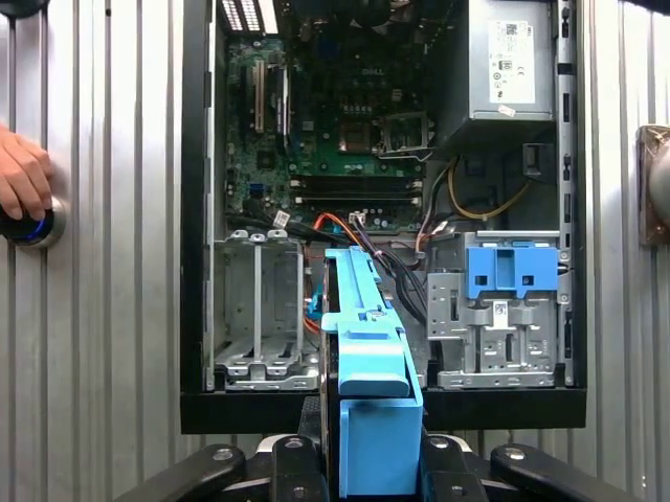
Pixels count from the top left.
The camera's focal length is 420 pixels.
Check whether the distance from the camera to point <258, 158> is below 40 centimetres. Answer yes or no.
no
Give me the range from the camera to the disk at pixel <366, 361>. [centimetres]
10.6 centimetres
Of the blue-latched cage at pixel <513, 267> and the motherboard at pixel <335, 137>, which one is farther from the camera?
the motherboard
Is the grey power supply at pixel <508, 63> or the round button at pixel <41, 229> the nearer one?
the grey power supply
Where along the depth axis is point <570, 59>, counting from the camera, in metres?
0.375 metres
